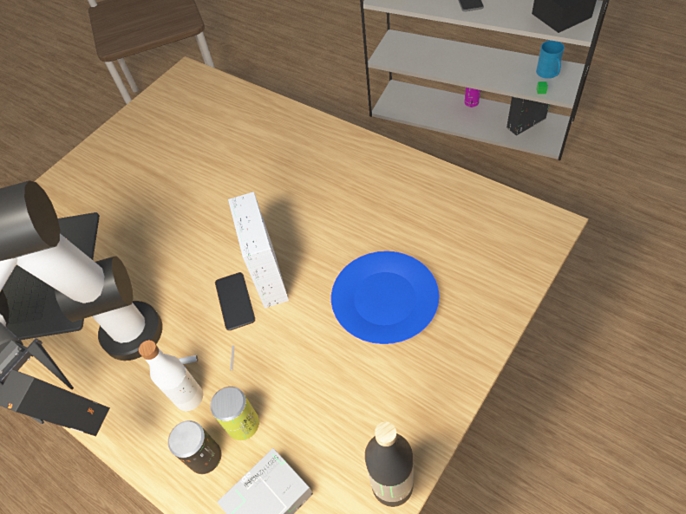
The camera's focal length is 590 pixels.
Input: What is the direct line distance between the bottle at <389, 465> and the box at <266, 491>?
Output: 0.28 m.
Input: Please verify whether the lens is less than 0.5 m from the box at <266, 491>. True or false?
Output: False.
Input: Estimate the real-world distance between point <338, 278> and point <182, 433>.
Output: 0.47 m.
